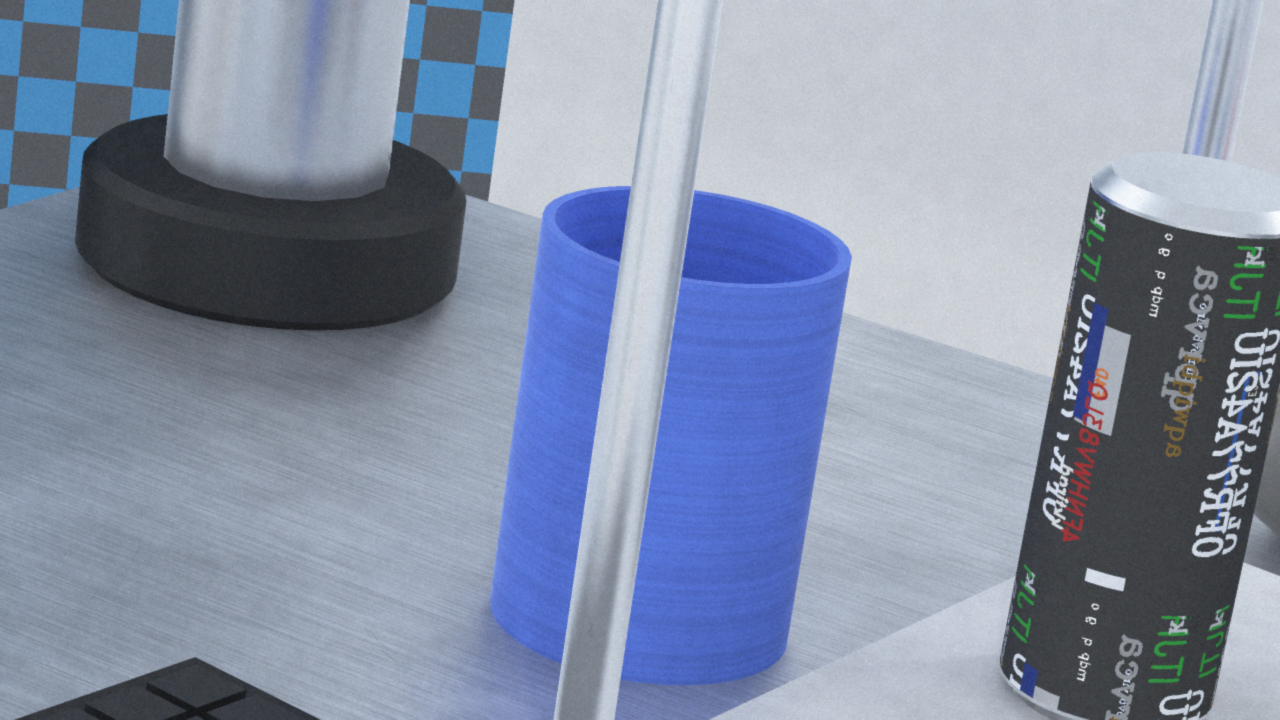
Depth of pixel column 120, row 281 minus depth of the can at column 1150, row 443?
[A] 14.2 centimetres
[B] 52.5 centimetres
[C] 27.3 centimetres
C
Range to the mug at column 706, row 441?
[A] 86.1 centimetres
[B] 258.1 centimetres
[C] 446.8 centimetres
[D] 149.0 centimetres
A
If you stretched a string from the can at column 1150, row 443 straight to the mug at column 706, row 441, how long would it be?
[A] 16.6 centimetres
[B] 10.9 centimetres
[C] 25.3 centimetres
B
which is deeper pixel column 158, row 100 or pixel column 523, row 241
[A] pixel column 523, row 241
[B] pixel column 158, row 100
B
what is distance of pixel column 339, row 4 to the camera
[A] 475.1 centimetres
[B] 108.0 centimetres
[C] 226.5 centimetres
B
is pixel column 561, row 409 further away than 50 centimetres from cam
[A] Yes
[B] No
A
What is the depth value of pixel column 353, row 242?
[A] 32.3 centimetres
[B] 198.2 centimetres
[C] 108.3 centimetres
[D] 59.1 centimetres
C
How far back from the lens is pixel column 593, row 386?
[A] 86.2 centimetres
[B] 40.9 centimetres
A
